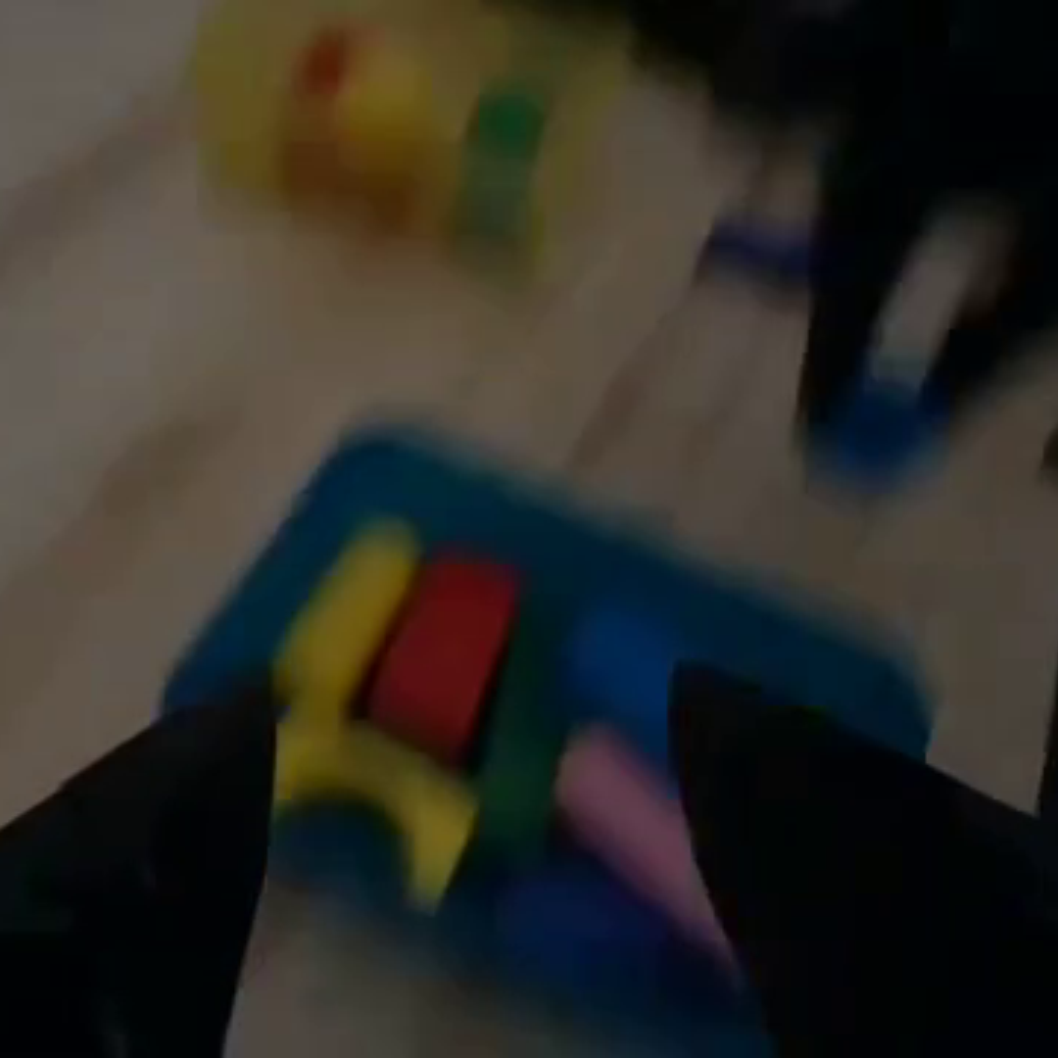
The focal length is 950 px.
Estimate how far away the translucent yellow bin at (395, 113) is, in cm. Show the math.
Physical size ≈ 18.7 cm
Edge pixels: (193, 68), (588, 147)
Apparent size = √((588 − 193)² + (147 − 68)²) = 403 px
Depth = focal length × physical size / apparent size = 950 × 18.7 / 403 = 44.1 cm
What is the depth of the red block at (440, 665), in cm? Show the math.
Physical size ≈ 6.0 cm
Edge pixels: (410, 741), (481, 563)
Apparent size = √((481 − 410)² + (741 − 563)²) = 192 px
Depth = focal length × physical size / apparent size = 950 × 6.0 / 192 = 29.7 cm
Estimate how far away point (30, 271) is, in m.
0.417
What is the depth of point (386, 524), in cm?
30.8
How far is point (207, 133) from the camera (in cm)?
45.2
